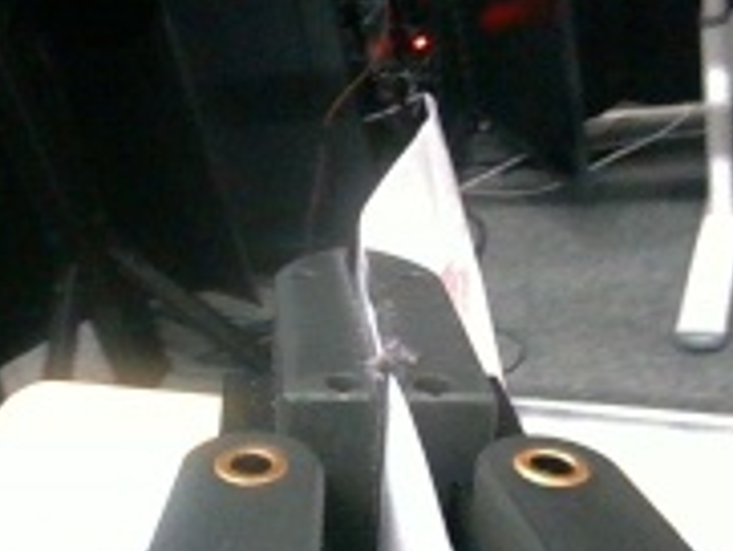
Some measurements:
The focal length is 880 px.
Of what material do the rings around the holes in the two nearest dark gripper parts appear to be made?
Brass or a similar metal
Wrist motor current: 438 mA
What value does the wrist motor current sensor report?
438 mA
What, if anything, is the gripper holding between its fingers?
A thin white sheet
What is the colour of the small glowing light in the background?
Red
Tell me if the surface at (x=273, y=2) is beyond 80 centimetres from the camera.
yes
For this image, is the camera closer to the surface at (x=143, y=237) or not, when compared with the spot seen at (x=415, y=237)?
no
The surface at (x=730, y=241) — depth in centimeters? A rough figure will do. Spell it out.
one hundred sixty centimetres
